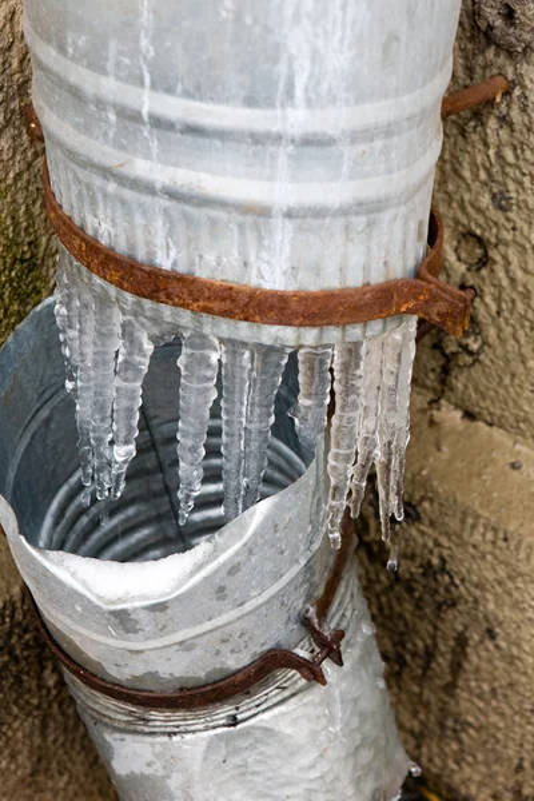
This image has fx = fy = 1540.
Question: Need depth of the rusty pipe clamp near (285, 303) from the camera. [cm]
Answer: Measured from the camera, the rusty pipe clamp near (285, 303) is 39.6 centimetres away.

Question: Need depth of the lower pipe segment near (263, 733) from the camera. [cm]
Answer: Measured from the camera, the lower pipe segment near (263, 733) is 48.3 centimetres away.

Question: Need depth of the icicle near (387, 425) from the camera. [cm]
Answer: Measured from the camera, the icicle near (387, 425) is 45.1 centimetres away.

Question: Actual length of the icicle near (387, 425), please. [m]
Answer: Physically, the icicle near (387, 425) is about 0.061 metres in length.

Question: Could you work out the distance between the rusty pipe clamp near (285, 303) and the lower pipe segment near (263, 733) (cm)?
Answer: The distance of the rusty pipe clamp near (285, 303) from the lower pipe segment near (263, 733) is about 15.6 centimetres.

